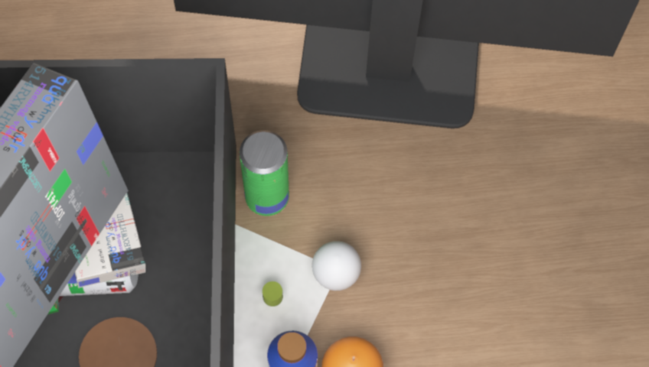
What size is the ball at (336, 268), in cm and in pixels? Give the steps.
Actual size ≈ 5.5 cm
Edges: (336, 241), (336, 290)
Size in pixels = 290 - 241 = 49 px
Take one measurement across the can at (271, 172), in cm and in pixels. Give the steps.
Actual size ≈ 5.1 cm
Edges: (242, 174), (288, 172)
Size in pixels = √((288 - 242)² + (174 - 172)²) = 46 px
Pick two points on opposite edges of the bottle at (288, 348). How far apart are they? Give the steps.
Actual size ≈ 5.1 cm
Edges: (268, 348), (316, 348)
Size in pixels = 316 - 268 = 48 px
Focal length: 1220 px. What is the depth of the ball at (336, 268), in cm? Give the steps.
Depth = focal length · actual size / size in pixels = 1220 · 5.5 / 49 = 136.9 cm
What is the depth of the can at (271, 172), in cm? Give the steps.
Depth = focal length · actual size / size in pixels = 1220 · 5.1 / 46 = 135.3 cm
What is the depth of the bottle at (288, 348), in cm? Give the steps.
Depth = focal length · actual size / size in pixels = 1220 · 5.1 / 48 = 129.6 cm
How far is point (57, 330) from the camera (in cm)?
139.0
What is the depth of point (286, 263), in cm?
142.9
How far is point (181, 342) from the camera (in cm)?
138.6
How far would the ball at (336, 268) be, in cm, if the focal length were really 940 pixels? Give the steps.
Depth = focal length · actual size / size in pixels = 940 · 5.5 / 49 = 105.5 cm
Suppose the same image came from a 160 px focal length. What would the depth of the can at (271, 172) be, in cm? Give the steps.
Depth = focal length · actual size / size in pixels = 160 · 5.1 / 46 = 17.7 cm
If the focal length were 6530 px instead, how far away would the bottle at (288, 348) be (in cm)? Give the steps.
Depth = focal length · actual size / size in pixels = 6530 · 5.1 / 48 = 693.8 cm
